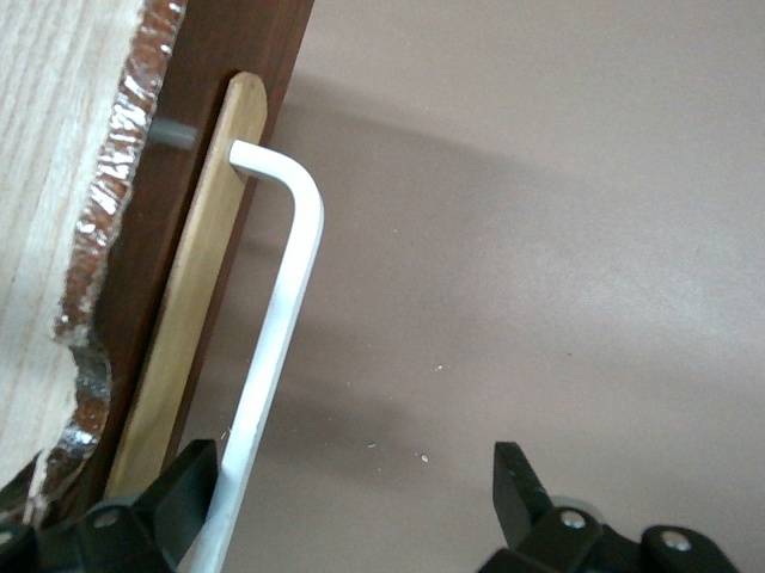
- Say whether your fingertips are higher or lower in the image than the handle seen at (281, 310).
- lower
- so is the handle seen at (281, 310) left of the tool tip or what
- yep
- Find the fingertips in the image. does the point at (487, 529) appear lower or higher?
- lower
